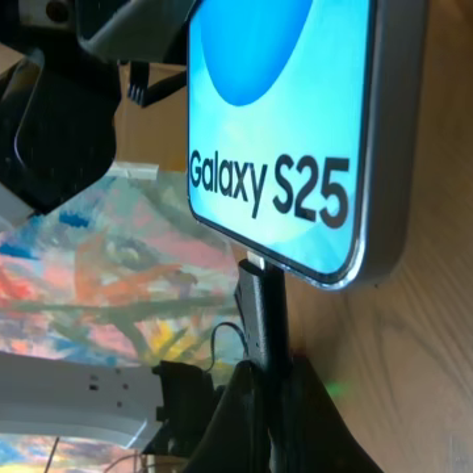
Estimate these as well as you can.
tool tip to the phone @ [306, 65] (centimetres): 7
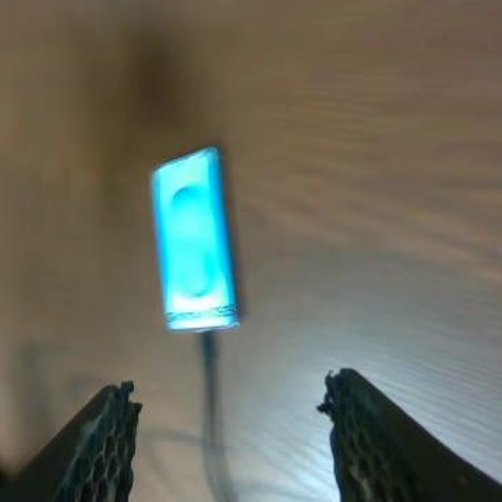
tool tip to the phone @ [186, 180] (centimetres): 30
